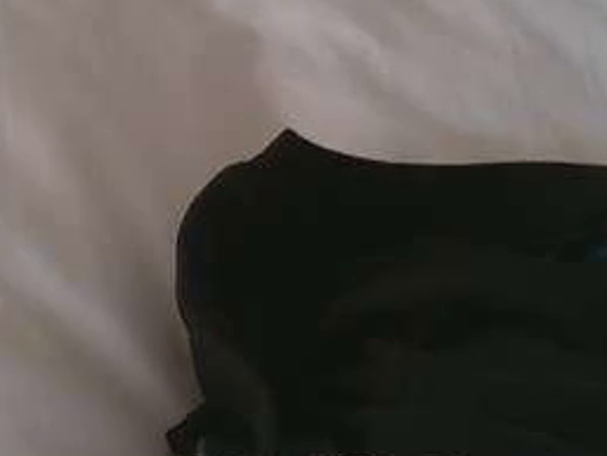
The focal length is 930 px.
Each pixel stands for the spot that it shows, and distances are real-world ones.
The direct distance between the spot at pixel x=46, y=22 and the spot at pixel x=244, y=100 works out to 7.1 centimetres.
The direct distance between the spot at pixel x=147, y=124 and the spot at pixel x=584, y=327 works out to 13.9 centimetres.
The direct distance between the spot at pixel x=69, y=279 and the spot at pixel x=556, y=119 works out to 18.9 centimetres.
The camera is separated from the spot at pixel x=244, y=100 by 30.9 centimetres.
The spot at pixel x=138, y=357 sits 22.3 centimetres from the camera.
